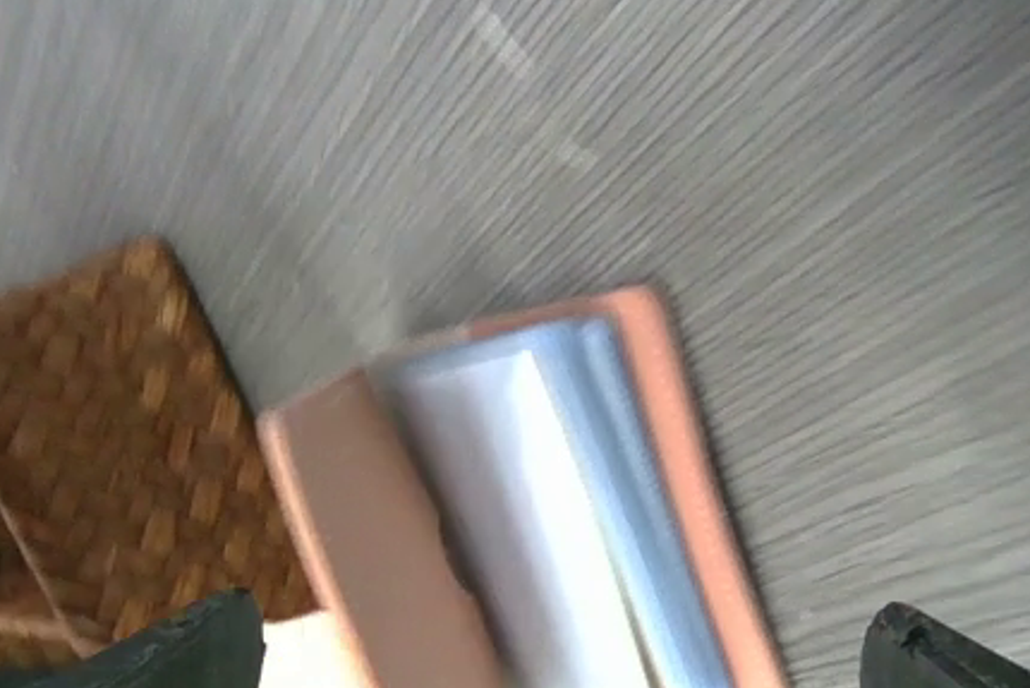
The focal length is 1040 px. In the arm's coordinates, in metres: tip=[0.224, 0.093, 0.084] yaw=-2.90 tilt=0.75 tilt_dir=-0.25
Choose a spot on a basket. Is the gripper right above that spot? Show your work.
Basket: pixel (20, 466)
Going straight down, the gripper lands at: (811, 430)
Error right in the picture ≈ -0.192 m
Error up in the picture ≈ -0.043 m
Picture right, in the arm's axes = (cos(yaw), sin(yaw)) = (cos(-2.90), sin(-2.90)) = (-0.971, -0.239)
Picture up, in the arm's axes = (-sin(yaw), cos(yaw)) = (0.239, -0.971)
Move = error right × picture right + error up × picture up = -0.192 × (-0.971, -0.239) + (-0.043) × (0.239, -0.971) = (0.176, 0.088) m
Goal = tip + move = (0.224, 0.093) + (0.176, 0.088) = (0.400, 0.181) m
Distance to move = √(0.176² + 0.088²) = 0.197 m
Lined up (within 0.02 m)? 0.197 ≥ 0.02, so no
